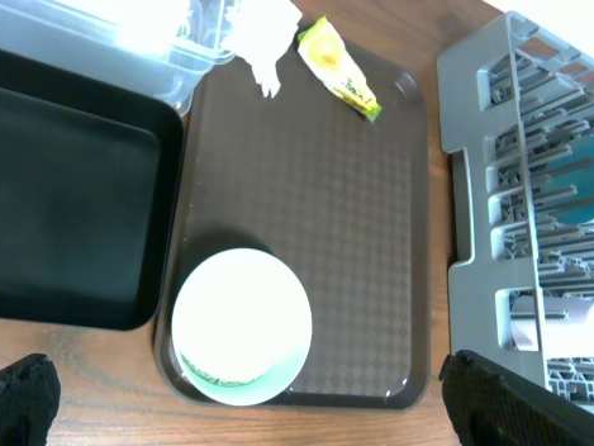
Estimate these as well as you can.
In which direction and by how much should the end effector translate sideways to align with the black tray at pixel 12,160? left 18.2 centimetres
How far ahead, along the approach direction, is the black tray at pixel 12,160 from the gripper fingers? about 23.5 centimetres
